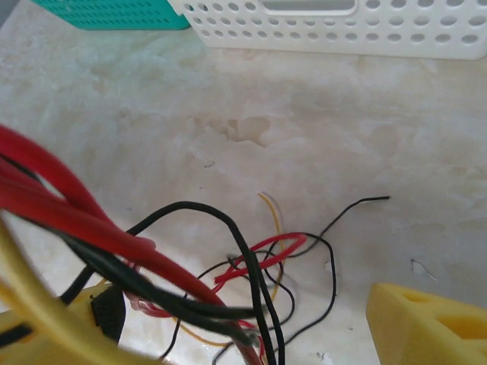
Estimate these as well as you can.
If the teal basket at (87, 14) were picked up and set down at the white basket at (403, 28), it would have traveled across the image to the right.
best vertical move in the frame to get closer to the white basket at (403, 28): up
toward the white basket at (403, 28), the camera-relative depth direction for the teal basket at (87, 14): closer
